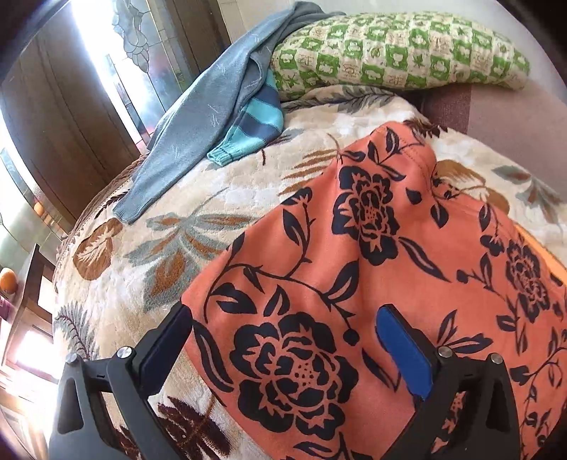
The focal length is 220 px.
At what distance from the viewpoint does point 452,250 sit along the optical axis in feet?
0.415

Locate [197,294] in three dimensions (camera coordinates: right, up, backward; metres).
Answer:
(-0.054, -0.032, -0.128)

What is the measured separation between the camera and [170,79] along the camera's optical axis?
617 millimetres

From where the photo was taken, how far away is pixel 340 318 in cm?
11.8

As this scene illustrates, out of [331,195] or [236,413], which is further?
[331,195]

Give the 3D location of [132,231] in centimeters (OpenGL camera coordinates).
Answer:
(-20.7, 1.7, -24.9)

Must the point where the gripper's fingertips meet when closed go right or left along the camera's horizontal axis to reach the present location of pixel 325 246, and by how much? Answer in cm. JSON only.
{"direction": "right", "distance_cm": 2.8}

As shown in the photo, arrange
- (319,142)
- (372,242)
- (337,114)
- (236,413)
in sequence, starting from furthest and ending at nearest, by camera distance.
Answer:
1. (337,114)
2. (319,142)
3. (372,242)
4. (236,413)

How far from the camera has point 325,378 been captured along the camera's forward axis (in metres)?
0.093

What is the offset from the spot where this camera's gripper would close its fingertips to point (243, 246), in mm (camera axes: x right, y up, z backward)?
(-26, 33, -14)

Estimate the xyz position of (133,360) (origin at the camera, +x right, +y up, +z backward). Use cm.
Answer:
(-5.6, -4.4, -5.9)

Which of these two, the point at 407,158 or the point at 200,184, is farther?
the point at 200,184

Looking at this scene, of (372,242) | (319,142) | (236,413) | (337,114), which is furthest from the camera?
(337,114)

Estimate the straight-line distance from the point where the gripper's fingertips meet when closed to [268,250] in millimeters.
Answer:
35

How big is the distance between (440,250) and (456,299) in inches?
1.62

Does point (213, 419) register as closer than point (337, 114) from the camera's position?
Yes

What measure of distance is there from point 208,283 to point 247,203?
0.399ft

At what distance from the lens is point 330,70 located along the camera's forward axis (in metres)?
0.277

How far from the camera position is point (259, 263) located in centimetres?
14.2

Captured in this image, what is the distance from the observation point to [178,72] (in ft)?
2.034

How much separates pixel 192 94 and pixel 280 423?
0.493 meters

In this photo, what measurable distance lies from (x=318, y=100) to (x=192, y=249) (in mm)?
350

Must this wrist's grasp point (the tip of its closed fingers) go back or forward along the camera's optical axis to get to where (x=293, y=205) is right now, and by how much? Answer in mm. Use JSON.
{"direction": "forward", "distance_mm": 27}

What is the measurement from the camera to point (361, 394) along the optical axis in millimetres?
85

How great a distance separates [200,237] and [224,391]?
155 millimetres

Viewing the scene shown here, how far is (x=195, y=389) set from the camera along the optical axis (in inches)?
4.79

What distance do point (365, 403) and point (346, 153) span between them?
186 mm
